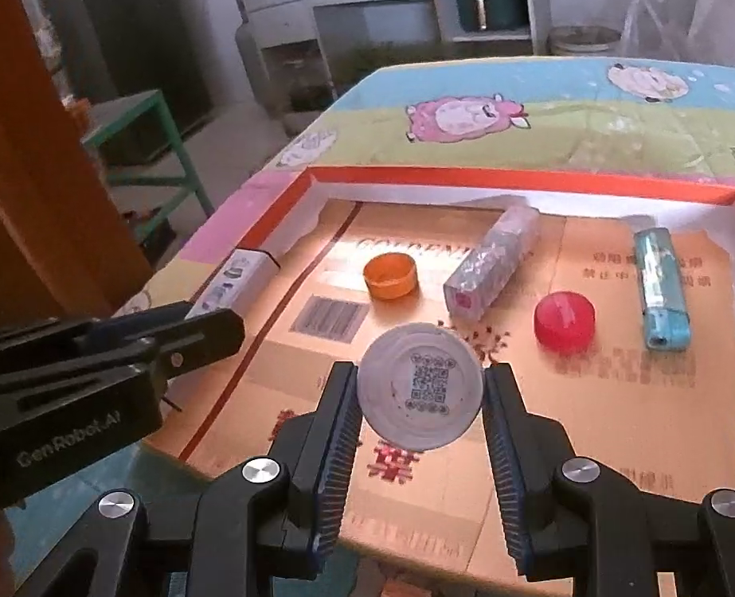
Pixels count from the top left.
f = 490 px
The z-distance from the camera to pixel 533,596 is 13.3 centimetres.
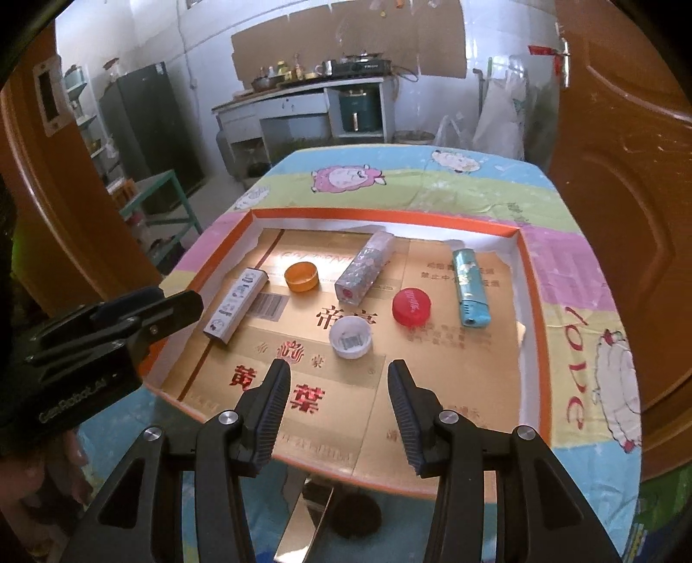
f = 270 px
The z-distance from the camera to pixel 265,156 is 171.9 centimetres.
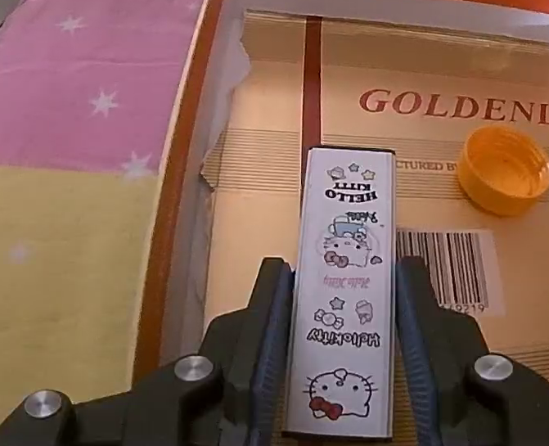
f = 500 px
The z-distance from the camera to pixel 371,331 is 11.8 centimetres.
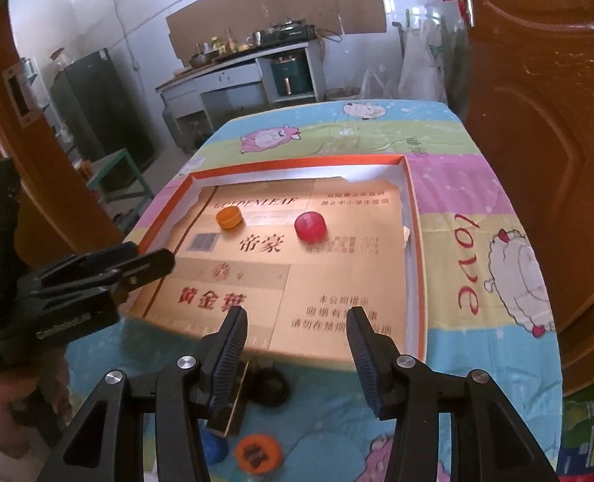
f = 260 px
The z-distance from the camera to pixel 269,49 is 121.4 centimetres.
